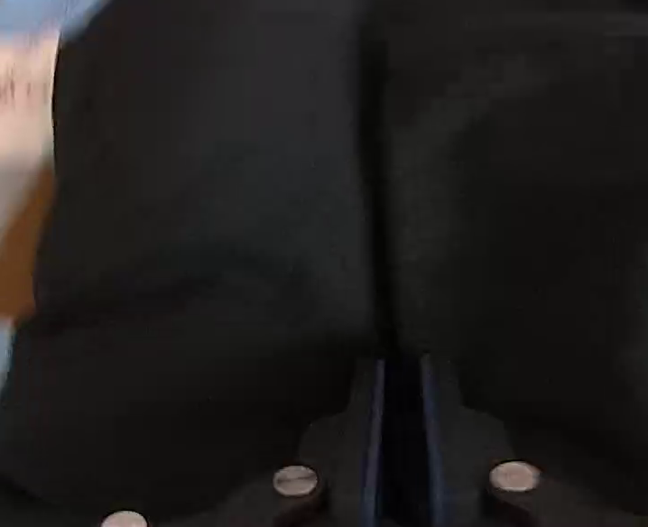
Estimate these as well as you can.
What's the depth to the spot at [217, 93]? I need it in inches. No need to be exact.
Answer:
approx. 5 inches
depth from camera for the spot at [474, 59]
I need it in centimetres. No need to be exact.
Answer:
approx. 13 centimetres
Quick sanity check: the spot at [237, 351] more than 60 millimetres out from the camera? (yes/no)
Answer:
yes
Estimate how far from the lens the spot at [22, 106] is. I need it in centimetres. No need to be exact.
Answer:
approx. 20 centimetres
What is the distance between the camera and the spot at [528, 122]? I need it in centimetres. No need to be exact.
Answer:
approx. 12 centimetres
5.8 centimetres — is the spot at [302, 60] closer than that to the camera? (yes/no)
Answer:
no
